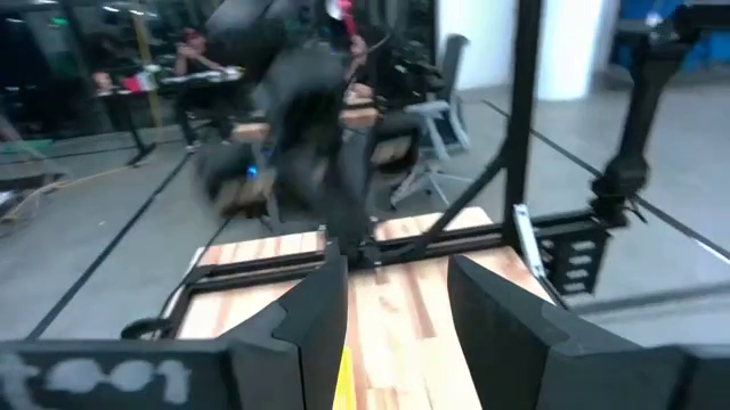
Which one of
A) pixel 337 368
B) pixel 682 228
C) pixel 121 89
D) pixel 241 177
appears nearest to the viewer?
pixel 337 368

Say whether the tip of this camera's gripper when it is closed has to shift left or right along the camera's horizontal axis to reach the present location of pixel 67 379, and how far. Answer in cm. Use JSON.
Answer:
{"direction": "left", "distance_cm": 3.9}

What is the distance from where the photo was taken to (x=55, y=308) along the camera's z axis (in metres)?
2.194

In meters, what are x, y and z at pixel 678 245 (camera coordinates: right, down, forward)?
(1.819, 0.217, 2.142)

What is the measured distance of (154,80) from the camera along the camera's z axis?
3.951 metres

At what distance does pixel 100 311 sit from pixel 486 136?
3411mm

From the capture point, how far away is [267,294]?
0.807 m

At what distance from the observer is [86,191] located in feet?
12.360

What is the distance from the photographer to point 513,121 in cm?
70.1

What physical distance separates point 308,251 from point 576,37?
4.637 m

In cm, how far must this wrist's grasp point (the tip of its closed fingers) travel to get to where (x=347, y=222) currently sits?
19.3

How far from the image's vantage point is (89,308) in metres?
2.196

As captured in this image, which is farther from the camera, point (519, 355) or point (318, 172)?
point (318, 172)

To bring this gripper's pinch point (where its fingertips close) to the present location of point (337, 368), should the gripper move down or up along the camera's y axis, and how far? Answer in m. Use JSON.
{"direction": "down", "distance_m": 0.020}

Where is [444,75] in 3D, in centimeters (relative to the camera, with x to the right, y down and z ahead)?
(45.1, -78.4, 217.3)

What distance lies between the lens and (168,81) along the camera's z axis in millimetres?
3922

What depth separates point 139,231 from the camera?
9.716 feet

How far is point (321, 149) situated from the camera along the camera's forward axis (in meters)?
0.302

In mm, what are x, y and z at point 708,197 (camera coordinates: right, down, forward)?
(2357, -76, 2525)

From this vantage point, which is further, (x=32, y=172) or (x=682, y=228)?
(x=32, y=172)

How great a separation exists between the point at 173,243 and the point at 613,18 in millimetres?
5405

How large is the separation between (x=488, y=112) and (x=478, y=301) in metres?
4.588

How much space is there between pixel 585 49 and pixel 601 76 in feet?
2.997

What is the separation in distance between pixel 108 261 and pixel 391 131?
3005mm

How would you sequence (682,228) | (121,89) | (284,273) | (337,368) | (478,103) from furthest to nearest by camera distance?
(478,103), (121,89), (682,228), (284,273), (337,368)

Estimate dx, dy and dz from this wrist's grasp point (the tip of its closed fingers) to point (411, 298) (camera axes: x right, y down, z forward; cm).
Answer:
(7.7, 16.3, 63.4)

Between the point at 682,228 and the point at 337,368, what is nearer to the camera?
the point at 337,368
